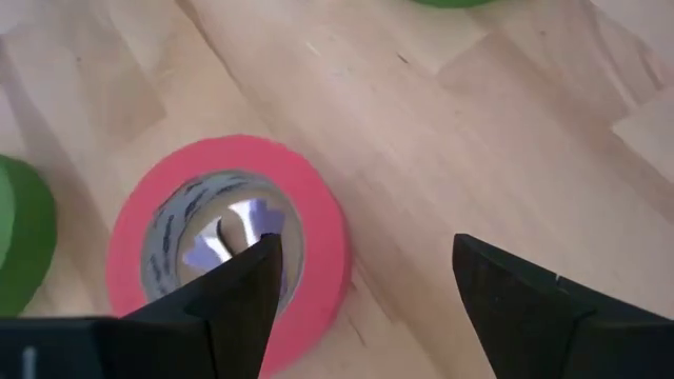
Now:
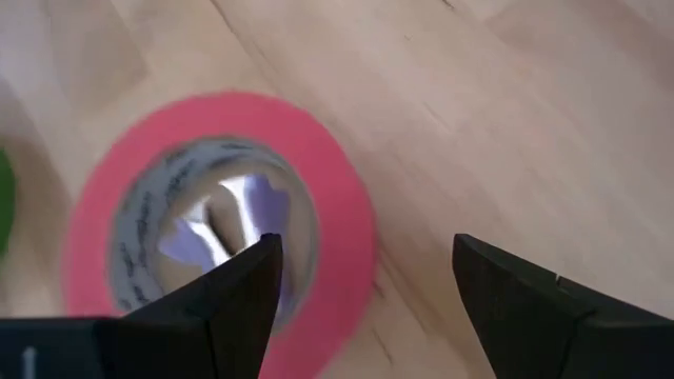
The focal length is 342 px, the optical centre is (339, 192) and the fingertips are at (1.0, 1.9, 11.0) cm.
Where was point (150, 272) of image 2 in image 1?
[173, 278]
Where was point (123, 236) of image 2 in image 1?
[152, 250]
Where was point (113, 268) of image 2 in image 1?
[145, 277]
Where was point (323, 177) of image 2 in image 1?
[308, 201]
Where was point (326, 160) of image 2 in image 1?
[310, 188]
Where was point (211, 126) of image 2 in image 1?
[220, 163]
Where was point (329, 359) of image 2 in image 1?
[315, 346]
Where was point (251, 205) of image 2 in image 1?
[253, 224]
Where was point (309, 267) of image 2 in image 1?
[299, 272]
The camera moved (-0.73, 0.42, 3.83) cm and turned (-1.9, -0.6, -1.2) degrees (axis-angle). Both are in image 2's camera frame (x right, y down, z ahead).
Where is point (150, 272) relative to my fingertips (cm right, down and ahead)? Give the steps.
Match in image 1: (173, 278)
Lens distortion: small
With the camera's turn undone = (173, 278) rotated by (1.9, 0.6, 1.2) degrees = (177, 262)
Shift in x = 177 - 150 = 27 px
Pixels from centre = 177 - 339 = -162 px
Depth = (focal length * move right - pixels from centre * move ahead) / shift = (342 * (-0.73) - (-162) * 3.83) / 27 = (-249.66 - (-620.46)) / 27 = 370.8 / 27 = 13.7 cm
Right of the camera = (x - centre x) * depth / focal length = (150 - 339) * 13.7 / 342 = -7.6 cm
Down from the camera = (y - centre y) * depth / focal length = (272 - 192) * 13.7 / 342 = 3.2 cm
From the fingertips = (right, down, depth) - fingertips = (-7.6, 3.2, 13.7) - (1.0, 1.9, 11.0) = (-8.6, 1.3, 2.7) cm
Would the fingertips close on that exact spot? no
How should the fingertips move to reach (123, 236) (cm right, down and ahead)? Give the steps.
Match in image 1: (152, 250)
Lens distortion: small
With the camera's turn undone = (152, 250) rotated by (1.9, 0.6, 1.2) degrees = (156, 234)
Shift in x = 156 - 123 = 33 px
Pixels from centre = 156 - 339 = -183 px
Depth = (focal length * move right - pixels from centre * move ahead) / shift = (342 * (-0.73) - (-183) * 3.83) / 33 = (-249.66 - (-700.89)) / 33 = 451.23 / 33 = 13.7 cm
Right of the camera ≈ -8.8 cm
Down from the camera ≈ 1.8 cm
From the fingertips = (right, down, depth) - fingertips = (-8.8, 1.8, 13.7) - (1.0, 1.9, 11.0) = (-9.8, -0.1, 2.7) cm
Would the fingertips close on that exact spot? no
